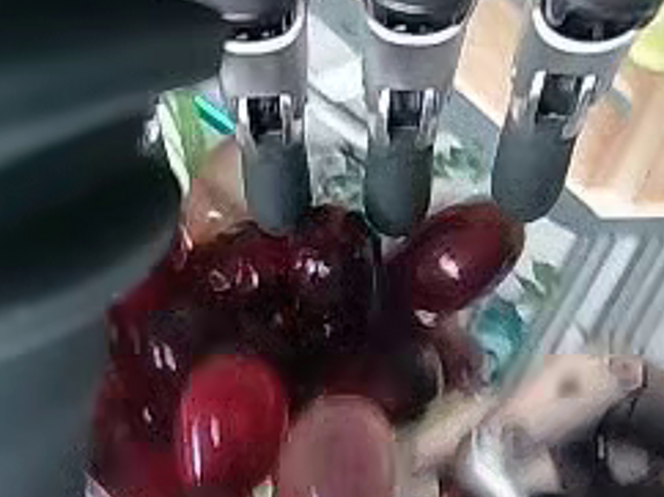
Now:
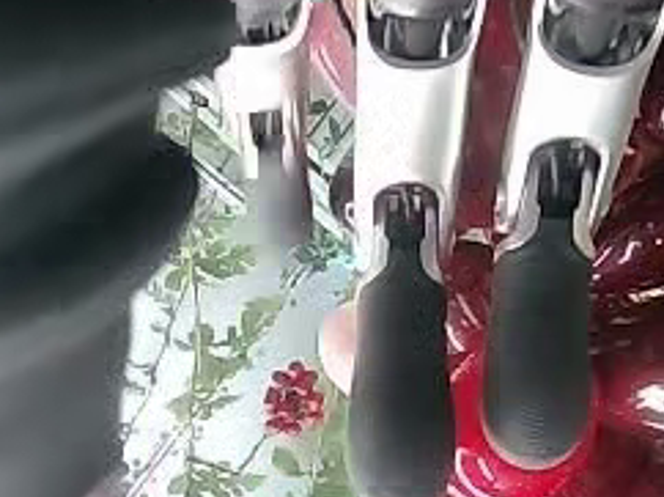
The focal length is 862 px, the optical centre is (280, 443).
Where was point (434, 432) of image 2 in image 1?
moved
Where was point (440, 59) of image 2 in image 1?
moved
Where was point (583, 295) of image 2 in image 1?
moved
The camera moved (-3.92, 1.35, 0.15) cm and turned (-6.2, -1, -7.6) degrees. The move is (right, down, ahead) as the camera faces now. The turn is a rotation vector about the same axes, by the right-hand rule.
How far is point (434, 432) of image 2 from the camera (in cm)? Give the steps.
Same point in image 1: it moved, so can't triangulate
Depth by eye ≈ 11.6 cm
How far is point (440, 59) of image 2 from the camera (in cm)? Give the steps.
Same point in image 1: it moved, so can't triangulate
Depth by eye ≈ 10.3 cm
